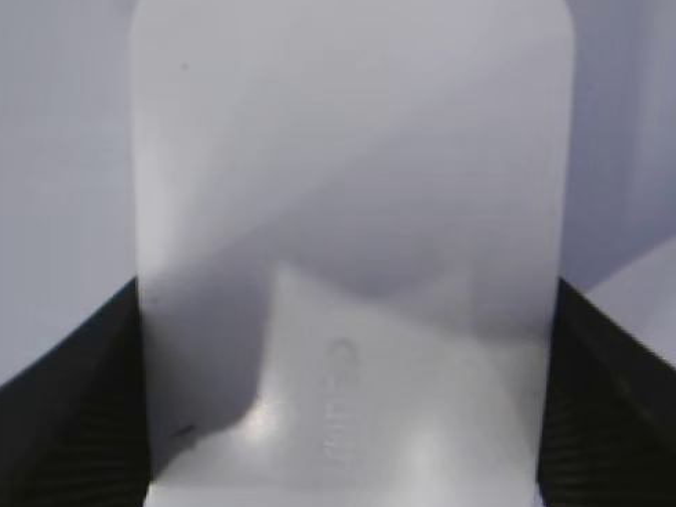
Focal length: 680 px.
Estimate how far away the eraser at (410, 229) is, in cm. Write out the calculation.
Real size ≈ 6.1 cm
Endpoints: (135, 229), (560, 229)
Size in pixels = 560 - 135 = 425 px
Depth = focal length * real size / size in pixels = 680 * 6.1 / 425 = 9.8 cm
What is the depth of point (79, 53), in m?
0.13
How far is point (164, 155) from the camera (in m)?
0.09
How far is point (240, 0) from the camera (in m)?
0.09
